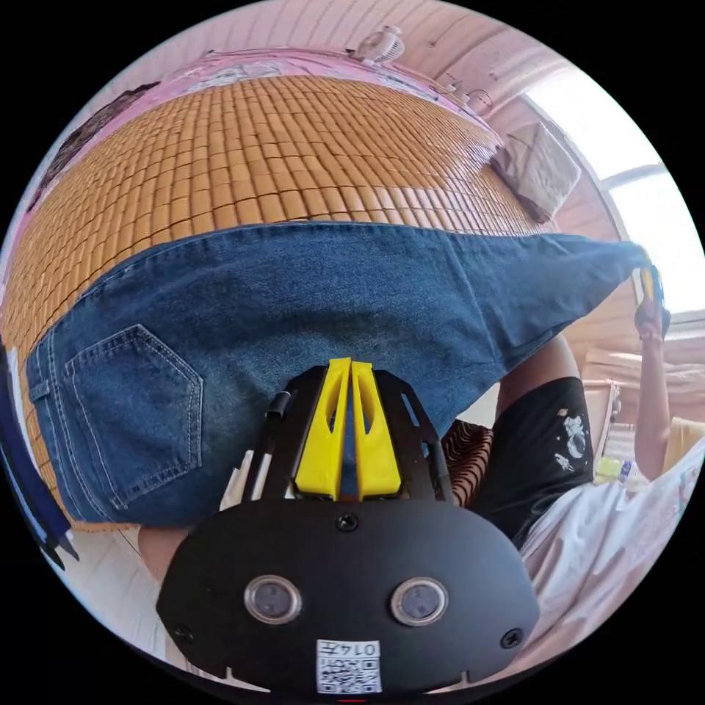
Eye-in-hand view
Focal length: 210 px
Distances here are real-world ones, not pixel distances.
Please determine how far apart pixel (495, 501) and pixel (291, 353) are.
Answer:
roughly 31.0 centimeters
Please determine how far apart pixel (230, 345) and pixel (180, 351) are.
Answer:
roughly 4.2 centimeters
Please determine how far apart pixel (236, 381) and pixel (192, 340) are.
Answer:
roughly 4.9 centimeters
ok so pixel (291, 353) and pixel (486, 482), which one is further away from the camera in this shot
Answer:
pixel (486, 482)
Which of the two, pixel (495, 501) or pixel (230, 345), is further from the camera?
Answer:
pixel (495, 501)
Work out how far pixel (180, 351) is from the camera's viewpoint.
Answer:
roughly 12.5 centimeters
What distance is pixel (192, 340) from the camera at?
Answer:
roughly 12.9 centimeters
